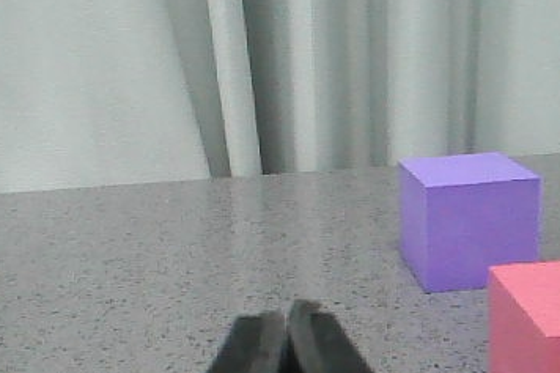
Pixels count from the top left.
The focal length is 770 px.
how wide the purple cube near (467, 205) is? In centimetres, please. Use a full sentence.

Width-wise, the purple cube near (467, 205) comes in at 7.8 centimeters.

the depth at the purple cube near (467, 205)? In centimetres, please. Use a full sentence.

The purple cube near (467, 205) sits 40.4 centimeters from the camera.

